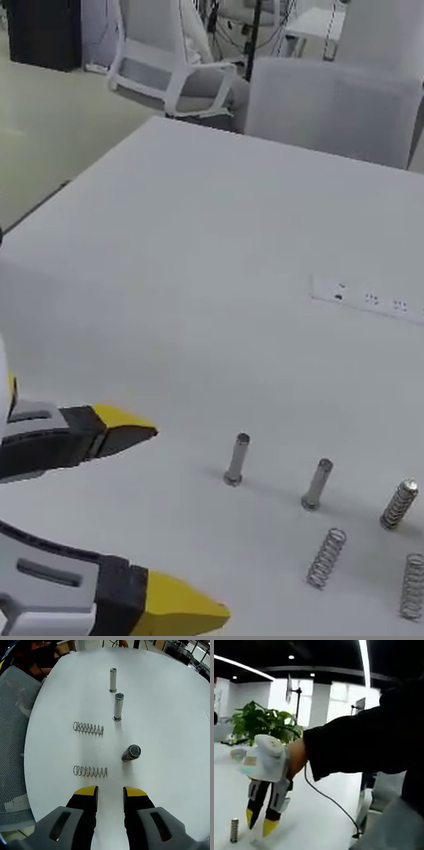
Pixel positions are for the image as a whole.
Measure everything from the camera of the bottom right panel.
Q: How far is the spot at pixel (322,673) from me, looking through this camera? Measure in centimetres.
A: It's roughly 575.0 centimetres from the lens.
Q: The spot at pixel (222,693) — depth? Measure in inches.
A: Maybe 243.4 inches.
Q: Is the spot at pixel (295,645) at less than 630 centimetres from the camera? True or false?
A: True.
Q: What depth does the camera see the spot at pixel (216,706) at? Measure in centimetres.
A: That's 595.7 centimetres.
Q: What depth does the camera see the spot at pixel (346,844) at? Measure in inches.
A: It's about 15.7 inches away.
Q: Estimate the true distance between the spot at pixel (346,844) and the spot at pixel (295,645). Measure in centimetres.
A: 445.6 centimetres or so.
